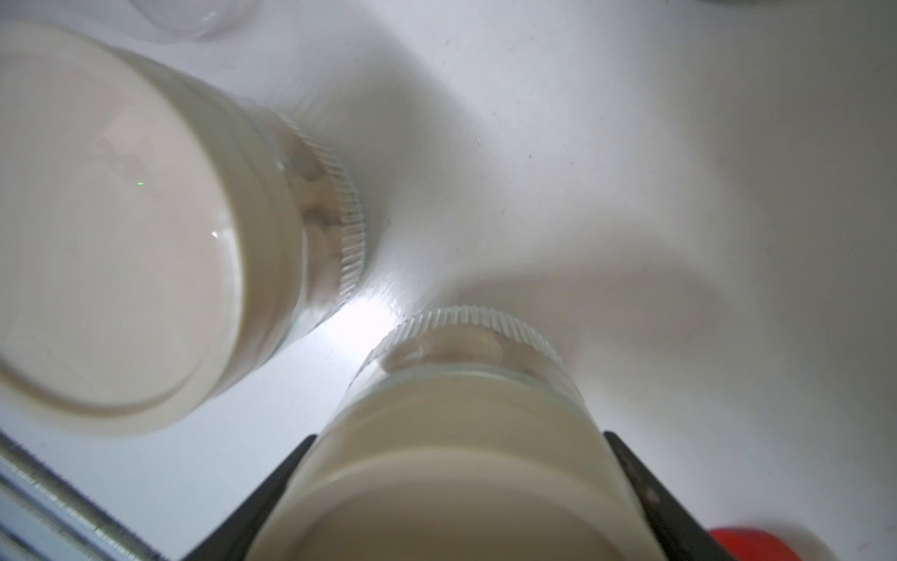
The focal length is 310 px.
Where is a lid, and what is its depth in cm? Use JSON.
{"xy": [119, 255], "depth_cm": 6.7}
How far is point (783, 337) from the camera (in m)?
0.135
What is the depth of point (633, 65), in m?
0.117
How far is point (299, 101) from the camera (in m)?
0.124
